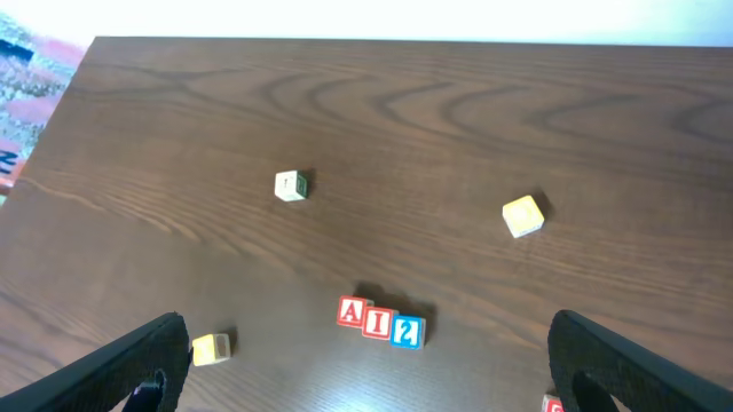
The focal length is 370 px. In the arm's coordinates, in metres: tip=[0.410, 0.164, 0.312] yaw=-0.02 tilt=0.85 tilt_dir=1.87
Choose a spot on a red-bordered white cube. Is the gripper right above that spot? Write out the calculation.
Red-bordered white cube: at (378, 315)
Where the gripper would land: (469, 345)
Gap right in the picture ≈ -0.087 m
Gap up in the picture ≈ 0.029 m
Picture right, in the arm's axes = (cos(yaw), sin(yaw)) = (cos(-0.02), sin(-0.02)) = (1.000, -0.020)
Picture up, in the arm's axes = (-sin(yaw), cos(yaw)) = (0.020, 1.000)
Move = gap right × picture right + gap up × picture up = -0.087 × (1.000, -0.020) + 0.029 × (0.020, 1.000) = (-0.086, 0.031) m
Goal = tip + move = (0.410, 0.164) + (-0.086, 0.031) = (0.324, 0.195) m
Length of the move = √((-0.086)² + 0.031²) = 0.091 m
Lined up (within 0.02 m)? 0.091 ≥ 0.02, so no
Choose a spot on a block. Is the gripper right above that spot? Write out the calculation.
Block: at (408, 325)
Where the gripper would land: (469, 345)
Gap right in the picture ≈ -0.056 m
Gap up in the picture ≈ 0.019 m
Picture right, in the arm's axes = (cos(yaw), sin(yaw)) = (cos(-0.02), sin(-0.02)) = (1.000, -0.020)
Picture up, in the arm's axes = (-sin(yaw), cos(yaw)) = (0.020, 1.000)
Move = gap right × picture right + gap up × picture up = -0.056 × (1.000, -0.020) + 0.019 × (0.020, 1.000) = (-0.056, 0.020) m
Goal = tip + move = (0.410, 0.164) + (-0.056, 0.020) = (0.354, 0.184) m
Length of the move = √((-0.056)² + 0.020²) = 0.059 m
Lined up (within 0.02 m)? 0.059 ≥ 0.02, so no
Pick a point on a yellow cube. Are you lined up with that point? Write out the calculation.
Yellow cube: at (522, 216)
Where the gripper would land: (469, 345)
Gap right in the picture ≈ 0.065 m
Gap up in the picture ≈ 0.120 m
Picture right, in the arm's axes = (cos(yaw), sin(yaw)) = (cos(-0.02), sin(-0.02)) = (1.000, -0.020)
Picture up, in the arm's axes = (-sin(yaw), cos(yaw)) = (0.020, 1.000)
Move = gap right × picture right + gap up × picture up = 0.065 × (1.000, -0.020) + 0.120 × (0.020, 1.000) = (0.067, 0.119) m
Goal = tip + move = (0.410, 0.164) + (0.067, 0.119) = (0.477, 0.283) m
Length of the move = √(0.067² + 0.119²) = 0.137 m
Lined up (within 0.02 m)? 0.137 ≥ 0.02, so no
